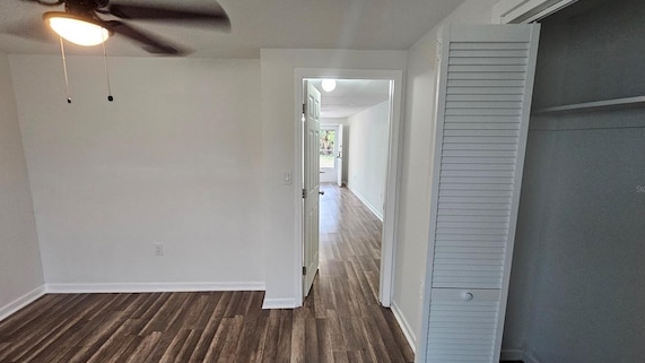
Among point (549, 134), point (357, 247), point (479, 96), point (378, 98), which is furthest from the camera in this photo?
point (378, 98)

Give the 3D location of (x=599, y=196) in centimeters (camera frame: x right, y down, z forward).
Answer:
(144, 8, 155)

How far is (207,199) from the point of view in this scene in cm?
269

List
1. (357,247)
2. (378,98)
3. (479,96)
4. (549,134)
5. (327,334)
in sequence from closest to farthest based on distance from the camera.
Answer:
1. (479,96)
2. (549,134)
3. (327,334)
4. (357,247)
5. (378,98)

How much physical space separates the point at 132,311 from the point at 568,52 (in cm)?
364

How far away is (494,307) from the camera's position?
1289 millimetres

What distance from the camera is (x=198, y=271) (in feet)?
9.10

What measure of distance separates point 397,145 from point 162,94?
2103 millimetres

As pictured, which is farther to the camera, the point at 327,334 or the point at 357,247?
the point at 357,247

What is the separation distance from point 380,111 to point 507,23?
483 centimetres

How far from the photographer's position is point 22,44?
2142mm

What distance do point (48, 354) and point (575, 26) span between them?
3.89 meters

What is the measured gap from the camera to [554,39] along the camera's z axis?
5.65ft

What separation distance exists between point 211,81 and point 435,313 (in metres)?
2.45

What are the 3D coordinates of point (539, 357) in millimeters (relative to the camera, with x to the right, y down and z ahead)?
(1387, 1135, 1869)

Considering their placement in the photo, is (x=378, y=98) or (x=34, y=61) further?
(x=378, y=98)

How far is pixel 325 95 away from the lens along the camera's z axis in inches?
185

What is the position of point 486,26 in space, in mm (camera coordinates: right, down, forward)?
(624, -592, 1142)

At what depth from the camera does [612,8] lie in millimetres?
1495

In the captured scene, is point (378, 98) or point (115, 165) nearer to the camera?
point (115, 165)

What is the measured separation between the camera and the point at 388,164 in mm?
2490

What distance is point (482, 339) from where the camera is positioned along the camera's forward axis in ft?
4.29

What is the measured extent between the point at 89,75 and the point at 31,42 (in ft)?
1.33
